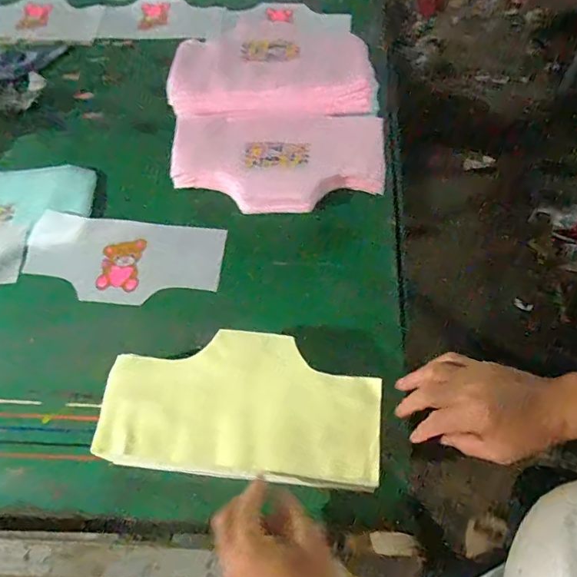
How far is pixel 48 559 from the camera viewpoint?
49.7cm

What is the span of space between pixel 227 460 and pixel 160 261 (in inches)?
12.68

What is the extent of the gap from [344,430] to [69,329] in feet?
1.310

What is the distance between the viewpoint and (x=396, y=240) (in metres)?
0.727

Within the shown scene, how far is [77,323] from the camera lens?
626 millimetres

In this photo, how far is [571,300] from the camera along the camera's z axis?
902mm

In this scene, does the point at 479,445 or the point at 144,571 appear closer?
the point at 479,445

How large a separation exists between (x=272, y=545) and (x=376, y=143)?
0.619m

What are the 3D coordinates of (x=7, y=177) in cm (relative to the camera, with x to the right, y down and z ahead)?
(-45.0, -17.7, 74.0)

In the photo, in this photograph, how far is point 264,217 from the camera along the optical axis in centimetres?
68.6

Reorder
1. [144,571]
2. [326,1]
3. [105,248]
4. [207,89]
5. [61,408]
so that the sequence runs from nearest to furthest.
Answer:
1. [144,571]
2. [61,408]
3. [105,248]
4. [207,89]
5. [326,1]

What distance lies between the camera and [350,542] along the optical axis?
1.648 ft

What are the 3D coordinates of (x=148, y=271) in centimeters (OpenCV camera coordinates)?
(-20.3, -2.4, 66.0)

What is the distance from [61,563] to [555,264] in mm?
959

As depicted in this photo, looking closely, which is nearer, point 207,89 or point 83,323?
point 83,323

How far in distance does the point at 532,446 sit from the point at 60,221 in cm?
68.5

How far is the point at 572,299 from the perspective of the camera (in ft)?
2.961

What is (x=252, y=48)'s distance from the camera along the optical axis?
2.607 feet

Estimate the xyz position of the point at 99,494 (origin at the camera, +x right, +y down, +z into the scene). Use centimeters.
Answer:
(-22.3, 24.4, 53.2)

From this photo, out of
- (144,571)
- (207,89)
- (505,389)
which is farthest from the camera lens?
(207,89)

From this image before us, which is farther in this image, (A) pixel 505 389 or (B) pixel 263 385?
(B) pixel 263 385

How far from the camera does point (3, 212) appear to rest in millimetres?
709

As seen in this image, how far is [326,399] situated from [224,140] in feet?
1.488
